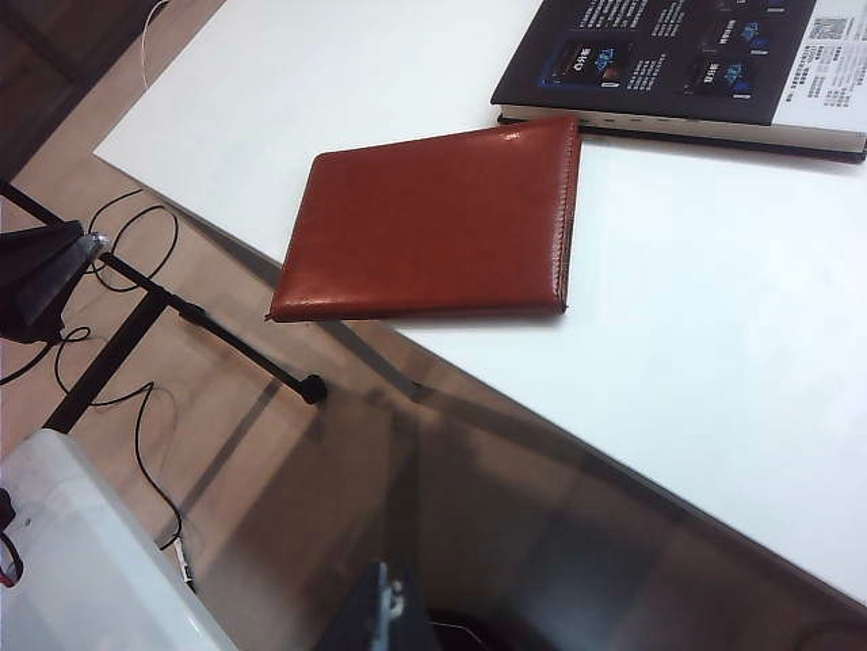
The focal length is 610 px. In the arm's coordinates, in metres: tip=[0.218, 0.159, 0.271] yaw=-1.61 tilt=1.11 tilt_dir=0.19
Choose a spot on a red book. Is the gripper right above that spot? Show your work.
Red book: pixel (435, 224)
Where the gripper would land: (636, 641)
Offset right in the image ≈ -0.099 m
Offset up in the image ≈ 0.256 m
Image right, in the arm's axes = (cos(yaw), sin(yaw)) = (cos(-1.61), sin(-1.61)) = (-0.039, -0.999)
Image up, in the arm's axes = (-sin(yaw), cos(yaw)) = (0.999, -0.039)
Move = offset right × image right + offset up × image up = -0.099 × (-0.039, -0.999) + 0.256 × (0.999, -0.039) = (0.260, 0.089) m
New position = tip + move = (0.218, 0.159) + (0.260, 0.089) = (0.478, 0.248) m
Distance to move = √(0.260² + 0.089²) = 0.275 m
Lined up (within 0.02 m)? 0.275 ≥ 0.02, so no
